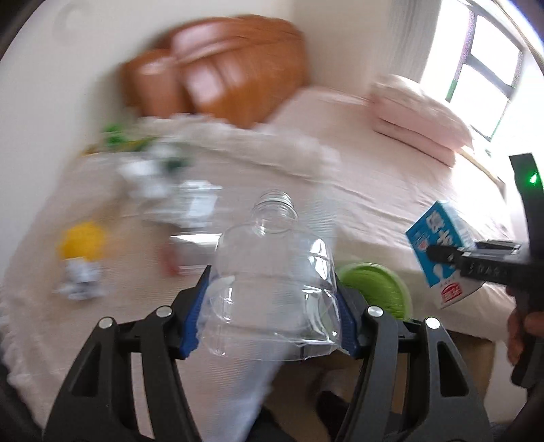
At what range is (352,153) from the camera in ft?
2.902

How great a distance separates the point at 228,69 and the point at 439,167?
1248mm

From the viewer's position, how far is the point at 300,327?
0.271 feet

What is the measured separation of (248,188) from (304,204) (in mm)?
83

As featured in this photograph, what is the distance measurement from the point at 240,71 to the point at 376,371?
0.903 m

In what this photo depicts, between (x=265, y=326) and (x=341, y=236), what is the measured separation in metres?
0.588

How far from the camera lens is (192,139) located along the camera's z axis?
14.45 inches

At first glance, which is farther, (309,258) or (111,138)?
(111,138)

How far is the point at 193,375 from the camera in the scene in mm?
154

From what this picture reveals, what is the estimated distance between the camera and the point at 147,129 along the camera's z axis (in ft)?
1.330

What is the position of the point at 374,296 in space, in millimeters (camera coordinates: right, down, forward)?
(351, 251, 597)

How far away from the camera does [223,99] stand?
2.075 ft

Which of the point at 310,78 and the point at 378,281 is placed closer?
the point at 378,281

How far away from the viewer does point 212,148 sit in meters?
0.352

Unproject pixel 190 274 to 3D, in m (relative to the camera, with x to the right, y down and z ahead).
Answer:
(-0.087, 0.059, 0.217)

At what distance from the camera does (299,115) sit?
1.068 metres

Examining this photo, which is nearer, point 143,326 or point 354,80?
point 143,326
